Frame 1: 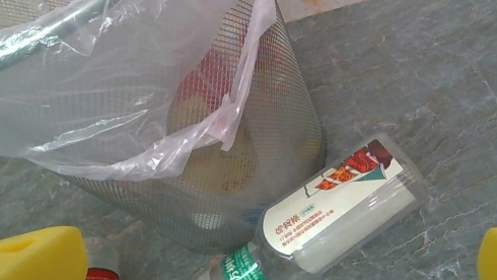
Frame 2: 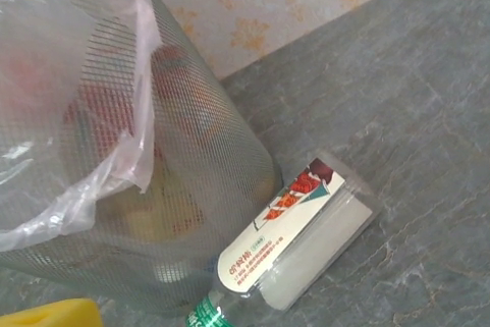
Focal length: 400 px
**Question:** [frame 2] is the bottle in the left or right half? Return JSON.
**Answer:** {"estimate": "right"}

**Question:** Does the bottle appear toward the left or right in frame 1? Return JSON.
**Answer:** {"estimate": "right"}

